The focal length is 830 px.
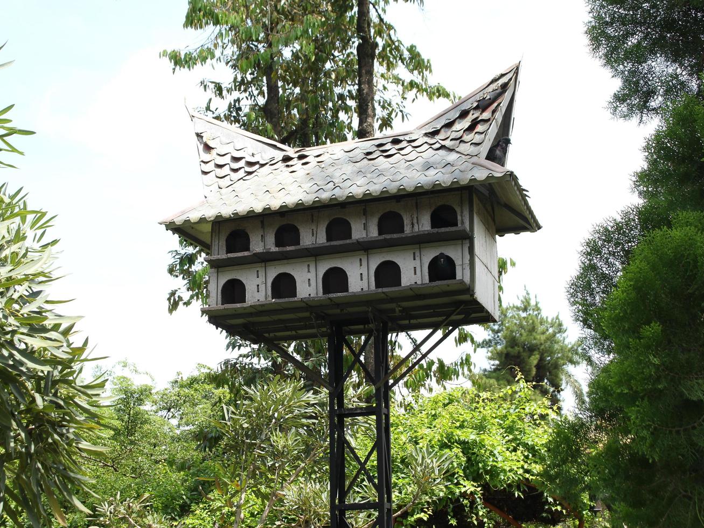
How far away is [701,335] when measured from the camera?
4.97m

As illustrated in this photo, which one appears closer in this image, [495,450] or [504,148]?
[504,148]

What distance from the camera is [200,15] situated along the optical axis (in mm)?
13961

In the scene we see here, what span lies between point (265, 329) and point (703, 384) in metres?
4.66

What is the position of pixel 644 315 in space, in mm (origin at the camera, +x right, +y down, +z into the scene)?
(1774, 315, 5072)

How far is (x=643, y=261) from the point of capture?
16.9 ft

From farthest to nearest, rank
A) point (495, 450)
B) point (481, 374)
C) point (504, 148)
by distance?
1. point (481, 374)
2. point (495, 450)
3. point (504, 148)

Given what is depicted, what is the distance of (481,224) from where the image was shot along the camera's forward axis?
25.7 ft

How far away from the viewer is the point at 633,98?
298 inches

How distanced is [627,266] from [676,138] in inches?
45.5

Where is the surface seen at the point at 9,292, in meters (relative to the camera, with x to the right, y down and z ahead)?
(-2.64, 0.22, 6.40)

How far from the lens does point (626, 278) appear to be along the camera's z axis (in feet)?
17.0

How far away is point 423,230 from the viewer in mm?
7354

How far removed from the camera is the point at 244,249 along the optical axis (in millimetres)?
8123

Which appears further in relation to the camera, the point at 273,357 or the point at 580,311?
the point at 273,357

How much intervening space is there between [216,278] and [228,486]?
3.68 metres

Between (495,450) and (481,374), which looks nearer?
(495,450)

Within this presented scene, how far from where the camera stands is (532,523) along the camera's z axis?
41.4 feet

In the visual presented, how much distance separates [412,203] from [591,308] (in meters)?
1.91

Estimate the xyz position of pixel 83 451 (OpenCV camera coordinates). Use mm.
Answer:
(-2308, 1612, 7135)

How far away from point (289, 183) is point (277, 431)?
9.67 ft

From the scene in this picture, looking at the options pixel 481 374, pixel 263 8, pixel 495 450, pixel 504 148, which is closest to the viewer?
pixel 504 148

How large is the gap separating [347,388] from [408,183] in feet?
14.1
